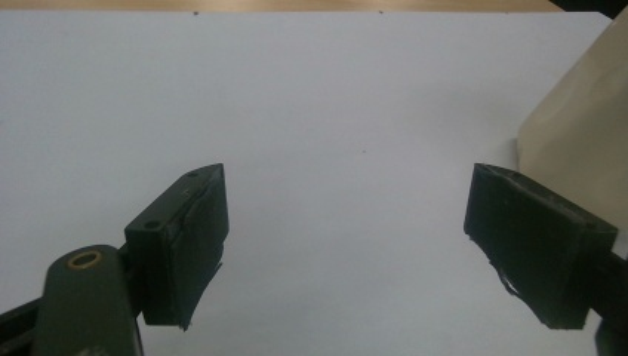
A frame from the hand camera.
Operator: Give the depth of point (440,83) relative to the camera.
(A) 8in (B) 11in
Robot: (B) 11in
Operator: does point (295,211) sit closer to the lens than point (490,45) does
(A) No (B) Yes
Robot: (B) Yes
Operator: depth from camera for point (157,206)
(A) 6in (B) 24in (C) 3in (D) 12in
Robot: (C) 3in
Operator: What's the range from the camera to point (21,269)?
(A) 10in (B) 3in (C) 2in (D) 5in
Robot: (D) 5in
Operator: depth of point (348,104)
(A) 5in (B) 20in (C) 2in (D) 10in
Robot: (D) 10in
Operator: How distant is point (221,37) from point (440,83)?
(A) 11in (B) 5in (C) 4in (D) 8in
Robot: (D) 8in
Operator: Report the depth value at point (221,37).
(A) 5in (B) 7in (C) 11in
Robot: (C) 11in
Operator: Could you tell me how far apart point (295,211) and point (21,269) really are?
(A) 21in (B) 2in (C) 5in (D) 10in
Robot: (C) 5in
